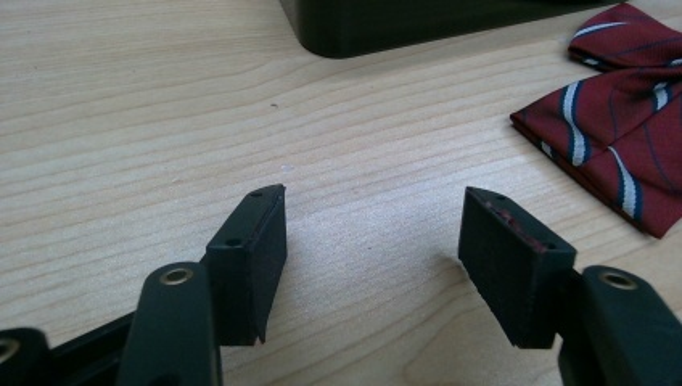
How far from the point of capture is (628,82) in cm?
14.8

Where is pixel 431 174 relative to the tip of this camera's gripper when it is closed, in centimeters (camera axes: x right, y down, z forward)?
(2.3, -1.4, 1.2)

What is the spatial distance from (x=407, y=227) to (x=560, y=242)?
5.3 cm

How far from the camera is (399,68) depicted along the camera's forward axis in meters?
0.153

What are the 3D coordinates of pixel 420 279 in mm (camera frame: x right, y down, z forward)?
(24, 26, 107)

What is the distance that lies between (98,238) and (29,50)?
0.101 metres

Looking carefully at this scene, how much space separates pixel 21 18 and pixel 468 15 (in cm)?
20.2

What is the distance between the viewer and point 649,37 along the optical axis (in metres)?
0.155

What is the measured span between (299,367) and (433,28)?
0.483ft

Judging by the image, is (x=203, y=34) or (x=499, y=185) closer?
(x=499, y=185)

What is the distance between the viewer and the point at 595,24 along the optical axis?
0.166 meters

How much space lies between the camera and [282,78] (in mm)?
147

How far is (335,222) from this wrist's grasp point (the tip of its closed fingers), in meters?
0.012

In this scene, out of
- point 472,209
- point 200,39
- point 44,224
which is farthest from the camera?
point 200,39

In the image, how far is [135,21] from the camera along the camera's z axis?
160mm

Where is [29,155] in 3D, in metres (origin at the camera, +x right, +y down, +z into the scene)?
(-0.108, -0.013, 0.121)

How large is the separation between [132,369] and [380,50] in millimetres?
149

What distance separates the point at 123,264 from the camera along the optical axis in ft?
0.340

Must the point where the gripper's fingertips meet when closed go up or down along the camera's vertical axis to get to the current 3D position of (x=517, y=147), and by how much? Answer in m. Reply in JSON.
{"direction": "up", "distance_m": 0.025}

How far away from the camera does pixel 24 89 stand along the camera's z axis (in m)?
0.135

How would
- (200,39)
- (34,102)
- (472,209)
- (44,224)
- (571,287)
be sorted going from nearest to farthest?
1. (571,287)
2. (472,209)
3. (44,224)
4. (34,102)
5. (200,39)

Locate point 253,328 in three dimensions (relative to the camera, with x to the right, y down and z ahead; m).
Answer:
(-0.018, 0.027, 0.070)

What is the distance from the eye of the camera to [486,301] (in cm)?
8.2

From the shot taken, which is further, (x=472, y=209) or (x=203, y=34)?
(x=203, y=34)

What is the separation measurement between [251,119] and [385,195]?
0.059 meters

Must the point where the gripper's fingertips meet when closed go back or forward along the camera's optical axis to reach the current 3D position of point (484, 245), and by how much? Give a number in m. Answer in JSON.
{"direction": "back", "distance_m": 0.031}

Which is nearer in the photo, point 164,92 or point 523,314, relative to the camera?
point 523,314
